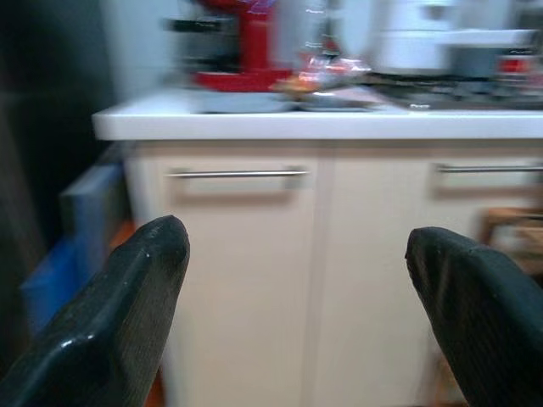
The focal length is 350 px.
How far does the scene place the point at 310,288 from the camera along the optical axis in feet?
2.18

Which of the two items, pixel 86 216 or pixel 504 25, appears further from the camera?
pixel 504 25

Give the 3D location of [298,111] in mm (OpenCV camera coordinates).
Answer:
(43, -149, 550)

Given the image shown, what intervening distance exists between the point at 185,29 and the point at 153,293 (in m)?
0.91

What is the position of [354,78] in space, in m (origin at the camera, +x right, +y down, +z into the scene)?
(0.146, -0.223, 0.607)

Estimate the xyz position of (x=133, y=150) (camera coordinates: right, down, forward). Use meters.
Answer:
(-0.208, -0.082, 0.520)

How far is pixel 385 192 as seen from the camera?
595mm

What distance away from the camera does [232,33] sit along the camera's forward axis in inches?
33.26

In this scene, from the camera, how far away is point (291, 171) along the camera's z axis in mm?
555

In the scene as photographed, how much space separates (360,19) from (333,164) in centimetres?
61.7

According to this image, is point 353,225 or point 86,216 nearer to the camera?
point 86,216

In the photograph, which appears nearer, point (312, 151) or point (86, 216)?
point (86, 216)

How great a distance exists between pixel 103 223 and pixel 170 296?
44.6cm

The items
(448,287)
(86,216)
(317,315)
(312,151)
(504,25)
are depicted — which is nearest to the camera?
(448,287)

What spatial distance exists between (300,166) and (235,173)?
10.7cm

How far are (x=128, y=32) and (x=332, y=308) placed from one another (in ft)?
2.84

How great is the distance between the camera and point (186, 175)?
536 millimetres

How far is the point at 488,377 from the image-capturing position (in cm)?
6.6

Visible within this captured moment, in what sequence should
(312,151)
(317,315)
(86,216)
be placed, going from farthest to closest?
(317,315)
(312,151)
(86,216)

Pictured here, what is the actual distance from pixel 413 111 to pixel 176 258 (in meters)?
0.58

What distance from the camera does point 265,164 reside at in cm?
55.3

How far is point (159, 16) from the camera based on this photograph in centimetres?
90.7

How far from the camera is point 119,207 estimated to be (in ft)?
1.78
